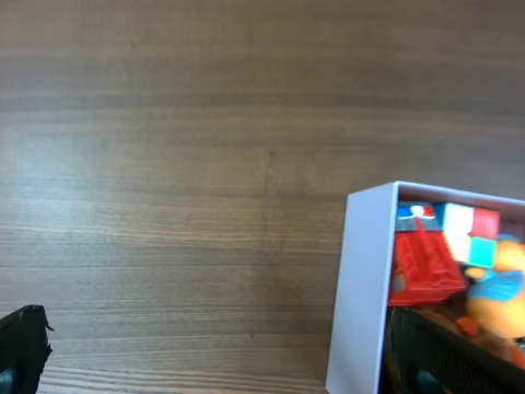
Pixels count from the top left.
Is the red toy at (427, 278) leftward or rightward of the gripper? Right.
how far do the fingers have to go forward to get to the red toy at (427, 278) 0.140 m.
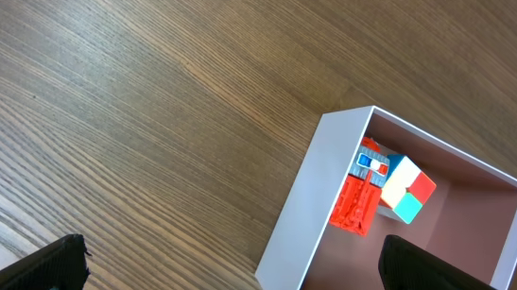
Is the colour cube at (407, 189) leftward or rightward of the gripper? Right.
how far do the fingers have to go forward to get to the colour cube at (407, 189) 0.181 m.
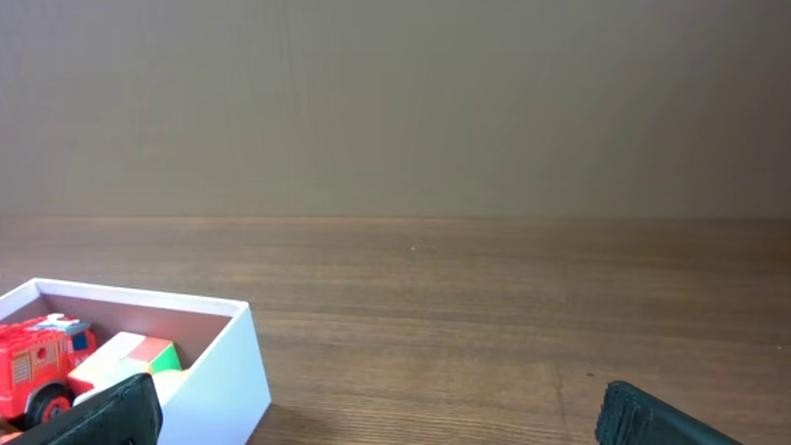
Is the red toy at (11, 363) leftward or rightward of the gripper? Left.
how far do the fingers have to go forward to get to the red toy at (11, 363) 0.141 m.
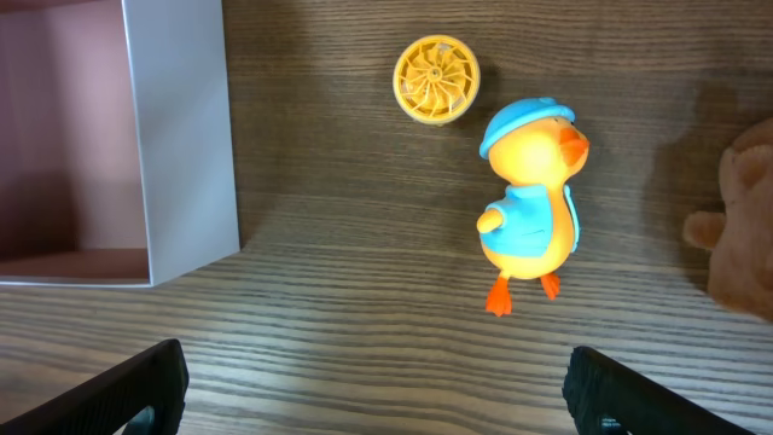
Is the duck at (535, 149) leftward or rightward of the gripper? Right.
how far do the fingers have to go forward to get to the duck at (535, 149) 0.132 m.
